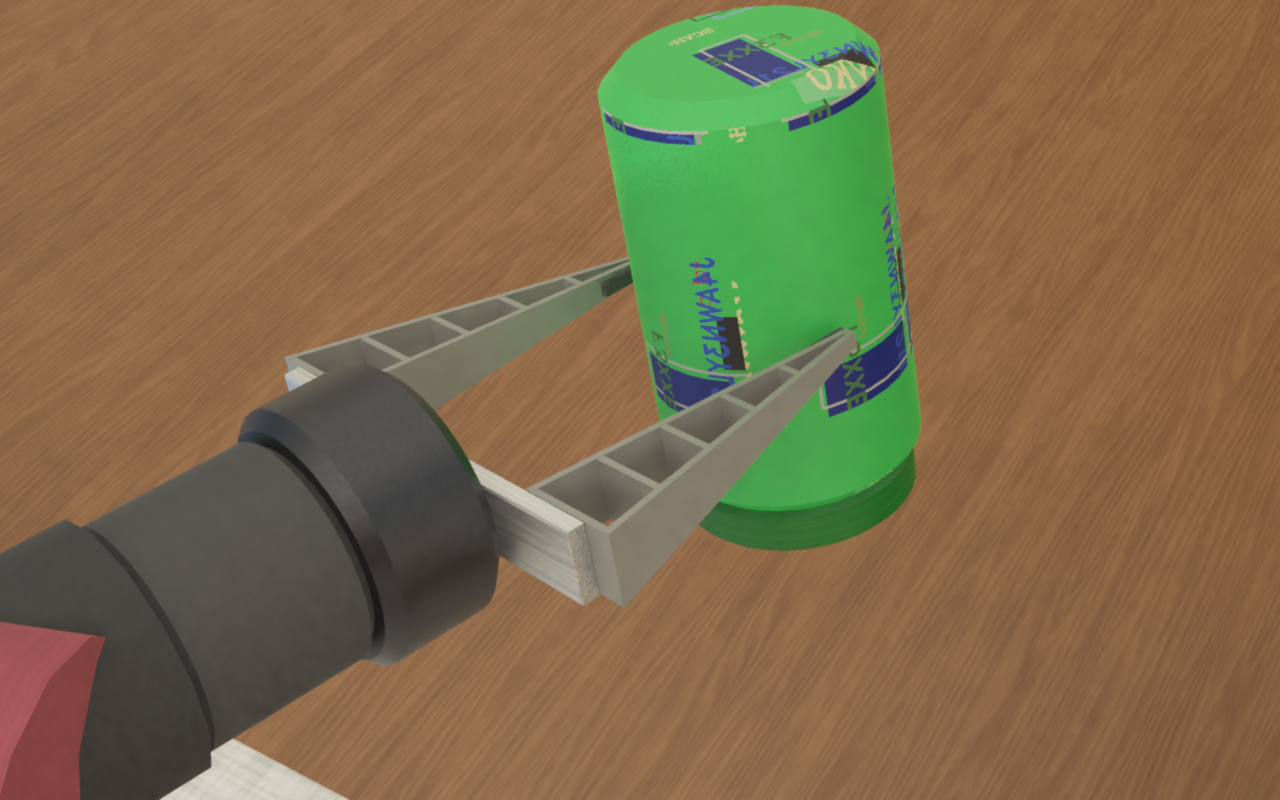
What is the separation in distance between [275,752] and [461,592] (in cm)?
120.1

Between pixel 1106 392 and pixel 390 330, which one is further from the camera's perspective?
pixel 1106 392

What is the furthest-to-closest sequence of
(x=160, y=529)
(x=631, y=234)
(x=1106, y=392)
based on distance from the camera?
(x=1106, y=392) → (x=631, y=234) → (x=160, y=529)

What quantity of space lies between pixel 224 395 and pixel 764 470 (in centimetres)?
145.1

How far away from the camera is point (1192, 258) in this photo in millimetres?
2145

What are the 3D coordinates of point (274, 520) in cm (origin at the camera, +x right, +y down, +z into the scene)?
(-8.8, 2.9, 47.8)

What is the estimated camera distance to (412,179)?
2223 mm

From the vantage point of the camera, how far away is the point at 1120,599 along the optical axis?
1.789 m

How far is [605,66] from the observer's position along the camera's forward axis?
239.3 cm

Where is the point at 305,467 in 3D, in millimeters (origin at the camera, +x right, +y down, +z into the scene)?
(-82, 17, 488)

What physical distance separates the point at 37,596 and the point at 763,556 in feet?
4.571

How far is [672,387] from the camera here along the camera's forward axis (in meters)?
0.586

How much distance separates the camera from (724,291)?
553 millimetres

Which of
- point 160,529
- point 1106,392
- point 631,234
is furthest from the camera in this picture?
point 1106,392

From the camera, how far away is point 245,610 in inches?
18.48

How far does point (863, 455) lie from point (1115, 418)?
1434 millimetres

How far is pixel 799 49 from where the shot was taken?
1.805 ft

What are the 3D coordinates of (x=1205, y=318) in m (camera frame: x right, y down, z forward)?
(0.591, -0.085, 2.073)

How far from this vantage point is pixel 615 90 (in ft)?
1.809

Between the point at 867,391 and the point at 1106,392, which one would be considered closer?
the point at 867,391

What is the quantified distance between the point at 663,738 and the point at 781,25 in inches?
45.96

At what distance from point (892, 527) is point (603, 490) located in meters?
1.361
